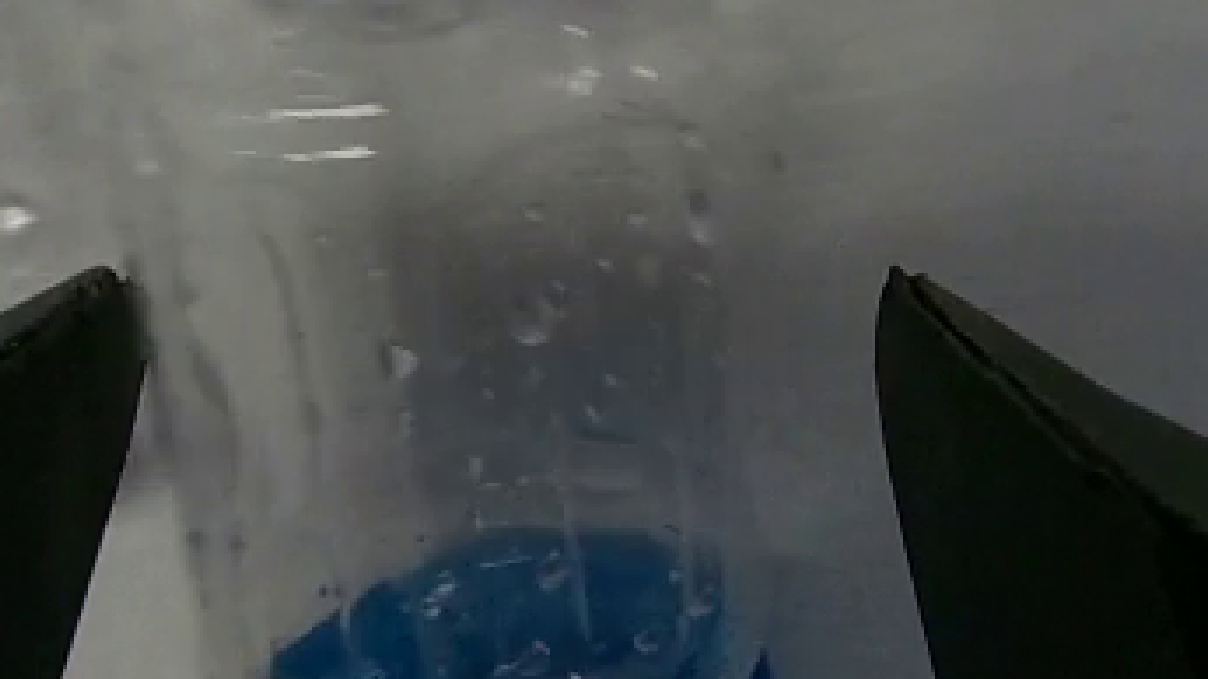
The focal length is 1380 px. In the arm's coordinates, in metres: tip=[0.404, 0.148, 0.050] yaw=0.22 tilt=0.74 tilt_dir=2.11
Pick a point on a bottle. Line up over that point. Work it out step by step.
Bottle: at (477, 491)
Where the gripper would land: (593, 232)
Error right in the image ≈ -0.016 m
Error up in the image ≈ -0.039 m
Image right, in the arm's axes = (cos(yaw), sin(yaw)) = (cos(0.22), sin(0.22)) = (0.976, 0.218)
Image up, in the arm's axes = (-sin(yaw), cos(yaw)) = (-0.218, 0.976)
Move = error right × image right + error up × image up = -0.016 × (0.976, 0.218) + (-0.039) × (-0.218, 0.976) = (-0.007, -0.042) m
Target = tip + move = (0.404, 0.148) + (-0.007, -0.042) = (0.397, 0.106) m
Length of the move = √((-0.007)² + (-0.042)²) = 0.043 m
Lined up before moving (within 0.02 m)? 0.043 ≥ 0.02, so no
